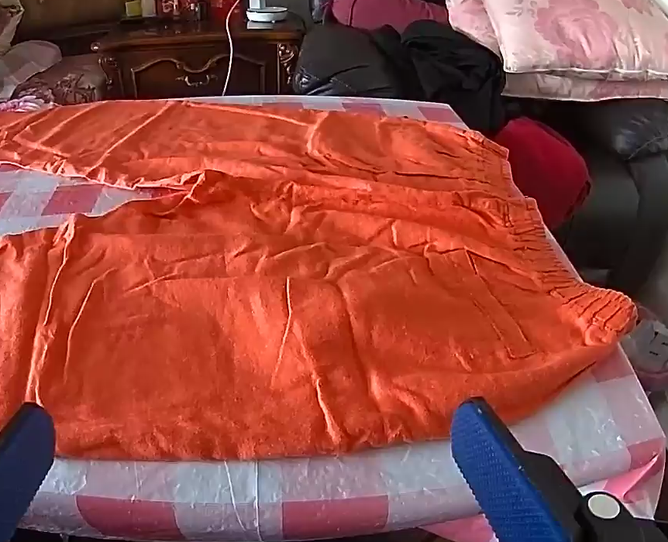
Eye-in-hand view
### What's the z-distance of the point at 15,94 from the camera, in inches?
Around 43.0 in.

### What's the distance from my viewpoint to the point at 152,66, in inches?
It's roughly 45.3 in from the lens.

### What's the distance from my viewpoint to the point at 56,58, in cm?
Roughly 132.5 cm.

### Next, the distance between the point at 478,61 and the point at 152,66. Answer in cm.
Around 84.7 cm, point to point.

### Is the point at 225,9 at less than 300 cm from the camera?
Yep.

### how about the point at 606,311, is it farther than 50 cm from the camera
Nope.

